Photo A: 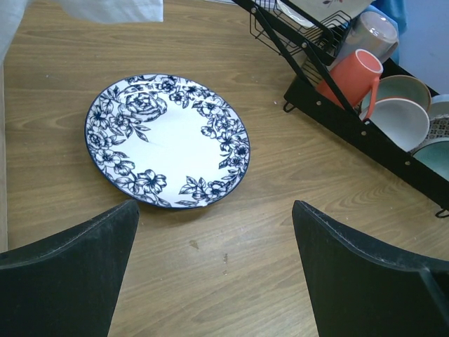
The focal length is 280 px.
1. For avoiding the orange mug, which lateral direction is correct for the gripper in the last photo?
left
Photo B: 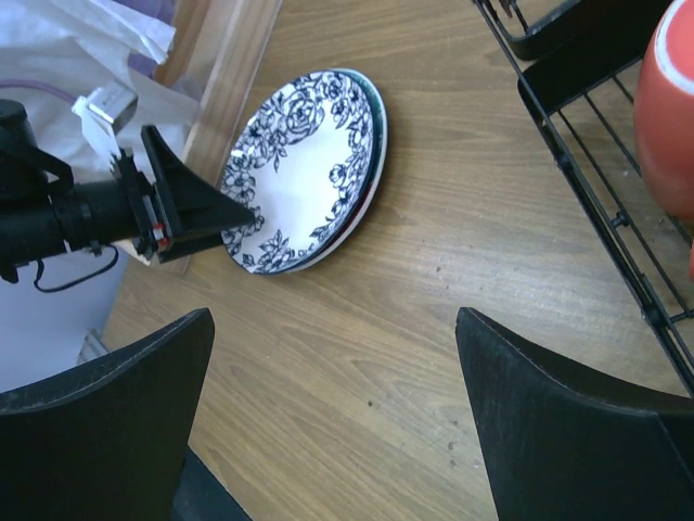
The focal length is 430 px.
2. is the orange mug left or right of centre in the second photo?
right
